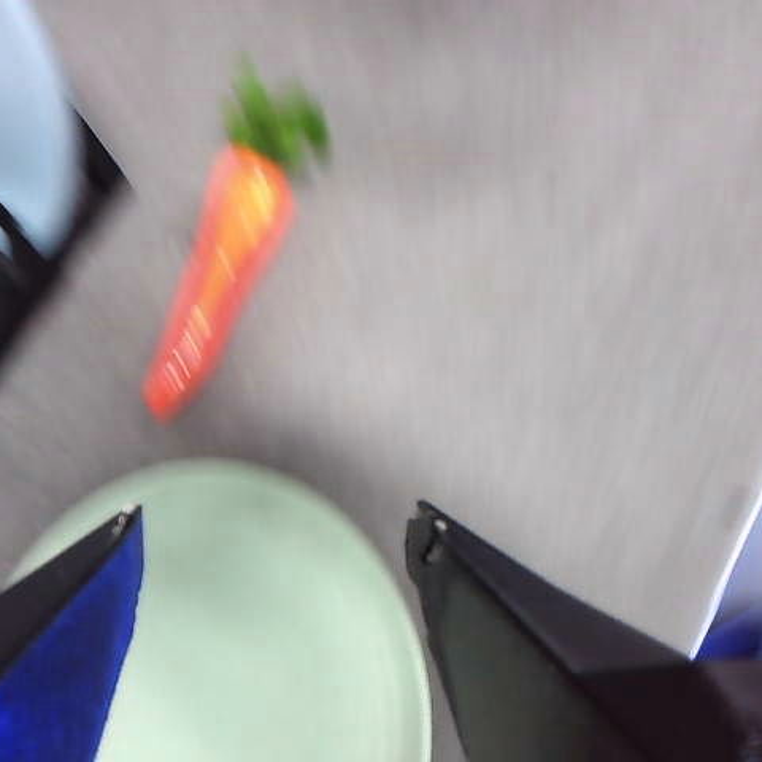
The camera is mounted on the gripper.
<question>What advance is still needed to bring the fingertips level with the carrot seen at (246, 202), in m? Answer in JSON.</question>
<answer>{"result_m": 0.274}</answer>
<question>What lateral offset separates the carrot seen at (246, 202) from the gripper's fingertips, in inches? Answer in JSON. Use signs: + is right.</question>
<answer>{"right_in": -0.7}</answer>
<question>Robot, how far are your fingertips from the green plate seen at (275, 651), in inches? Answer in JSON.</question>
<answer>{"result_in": 8.0}</answer>
